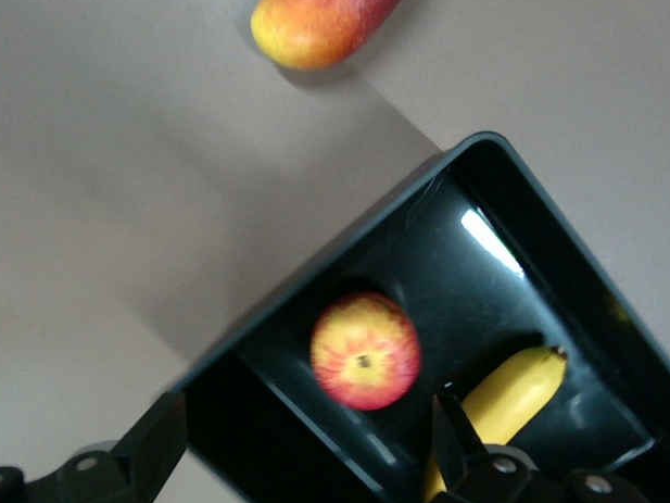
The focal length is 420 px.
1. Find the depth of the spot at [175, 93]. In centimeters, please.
I'd estimate 29.3 cm.
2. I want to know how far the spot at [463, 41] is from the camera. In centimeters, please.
I'd say 27.8 cm.
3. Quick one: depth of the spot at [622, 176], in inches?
About 11.6 in.
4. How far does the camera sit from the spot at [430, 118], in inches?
Roughly 11.4 in from the viewpoint.
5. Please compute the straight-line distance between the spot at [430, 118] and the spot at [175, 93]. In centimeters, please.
Straight line: 17.8 cm.
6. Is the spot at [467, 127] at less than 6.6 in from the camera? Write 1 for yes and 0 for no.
0
